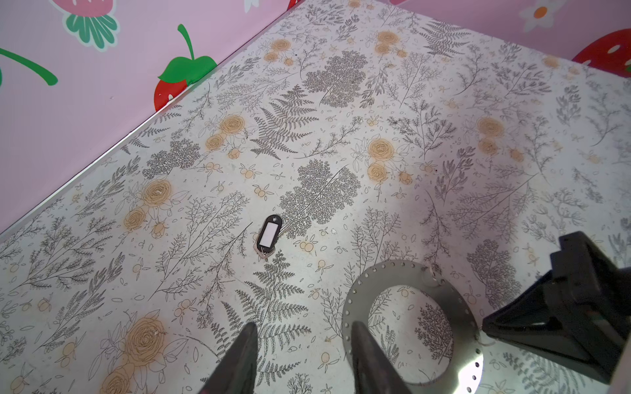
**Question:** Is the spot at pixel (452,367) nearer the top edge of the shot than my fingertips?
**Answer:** No.

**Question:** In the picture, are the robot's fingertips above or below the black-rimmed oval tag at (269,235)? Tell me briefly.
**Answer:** The robot's fingertips appear below the black-rimmed oval tag at (269,235) in the picture.

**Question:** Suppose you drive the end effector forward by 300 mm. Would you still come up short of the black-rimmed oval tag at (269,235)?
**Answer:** no

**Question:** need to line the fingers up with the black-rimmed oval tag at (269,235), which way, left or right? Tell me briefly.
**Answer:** Going by the photo, left.

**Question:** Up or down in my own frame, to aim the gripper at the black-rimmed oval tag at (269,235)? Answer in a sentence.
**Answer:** Move down.

